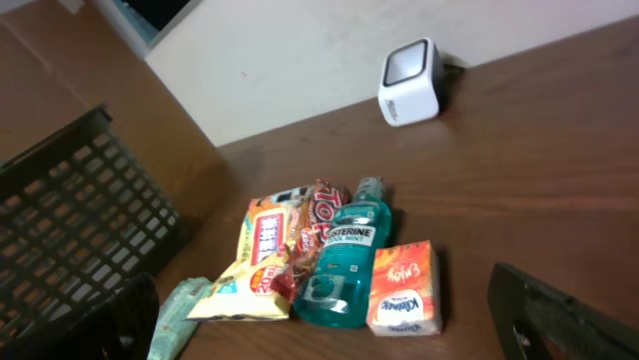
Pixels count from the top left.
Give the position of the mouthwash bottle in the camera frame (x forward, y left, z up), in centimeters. 27.5, -1.3, -10.4
